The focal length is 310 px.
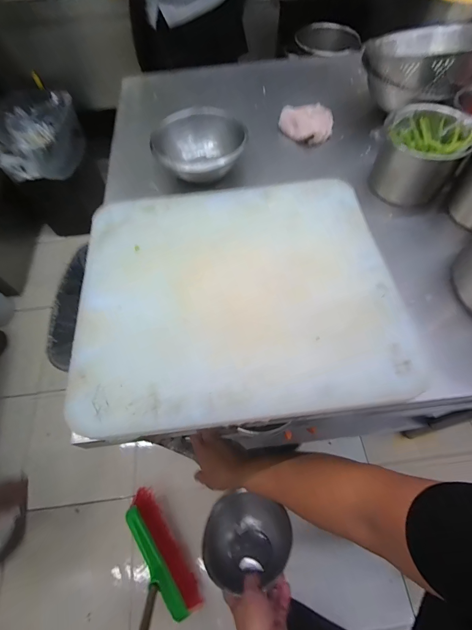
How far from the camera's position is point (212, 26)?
3.543 ft

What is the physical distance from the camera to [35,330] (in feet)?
4.527

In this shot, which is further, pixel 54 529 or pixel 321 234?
pixel 54 529

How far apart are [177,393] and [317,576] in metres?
1.061

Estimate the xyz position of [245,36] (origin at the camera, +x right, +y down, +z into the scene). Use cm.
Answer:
(3.5, -107.2, 118.9)

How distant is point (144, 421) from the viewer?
31.5 centimetres

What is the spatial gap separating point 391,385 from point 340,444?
2.695 ft

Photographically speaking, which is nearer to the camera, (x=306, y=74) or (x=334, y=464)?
(x=334, y=464)

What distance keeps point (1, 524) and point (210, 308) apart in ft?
2.568

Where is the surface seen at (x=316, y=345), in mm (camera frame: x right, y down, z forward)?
(96, 37, 365)

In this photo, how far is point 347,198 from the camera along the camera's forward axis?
17.51 inches

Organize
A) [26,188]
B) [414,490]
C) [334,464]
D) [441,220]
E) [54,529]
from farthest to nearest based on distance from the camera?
[26,188], [54,529], [441,220], [334,464], [414,490]

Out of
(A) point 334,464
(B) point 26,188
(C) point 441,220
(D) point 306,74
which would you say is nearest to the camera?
(A) point 334,464

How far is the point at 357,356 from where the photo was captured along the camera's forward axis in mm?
349

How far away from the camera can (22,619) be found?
2.844 ft

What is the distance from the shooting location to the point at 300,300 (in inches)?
15.35

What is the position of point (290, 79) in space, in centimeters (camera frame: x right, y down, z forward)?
(11.8, -50.8, 66.5)

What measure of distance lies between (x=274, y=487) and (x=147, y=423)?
0.191 meters

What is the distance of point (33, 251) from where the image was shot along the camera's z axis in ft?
4.718

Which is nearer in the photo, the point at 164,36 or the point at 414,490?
the point at 414,490

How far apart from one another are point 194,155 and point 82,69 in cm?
130.8

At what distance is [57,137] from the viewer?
46.83 inches

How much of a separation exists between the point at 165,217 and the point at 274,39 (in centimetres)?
133.6
